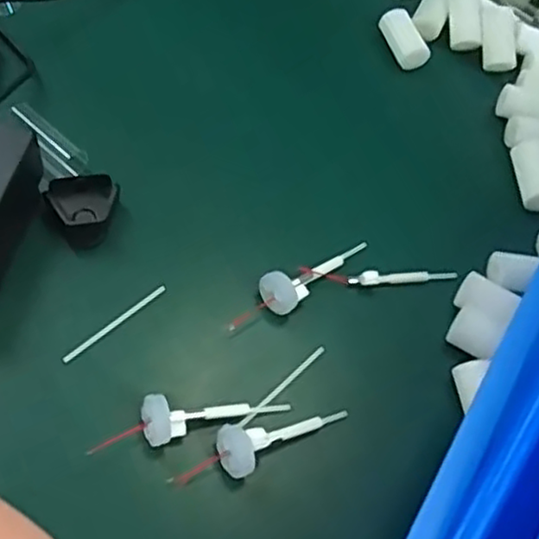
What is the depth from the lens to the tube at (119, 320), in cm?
33.2
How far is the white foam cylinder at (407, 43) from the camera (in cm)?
46.1
